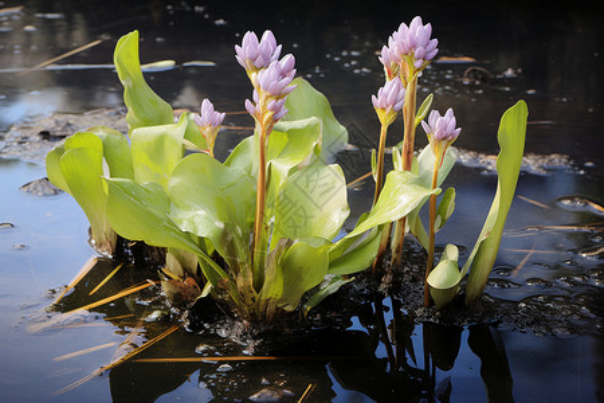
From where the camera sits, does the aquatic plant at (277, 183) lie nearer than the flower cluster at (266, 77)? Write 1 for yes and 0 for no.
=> 0
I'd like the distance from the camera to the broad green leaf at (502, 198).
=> 80.0 cm
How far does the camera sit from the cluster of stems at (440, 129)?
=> 78.5 cm
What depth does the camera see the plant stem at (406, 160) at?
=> 84.4 cm
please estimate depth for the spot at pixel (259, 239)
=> 80.3 cm
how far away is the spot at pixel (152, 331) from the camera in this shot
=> 83.1 cm
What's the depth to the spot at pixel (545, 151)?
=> 123.9 cm
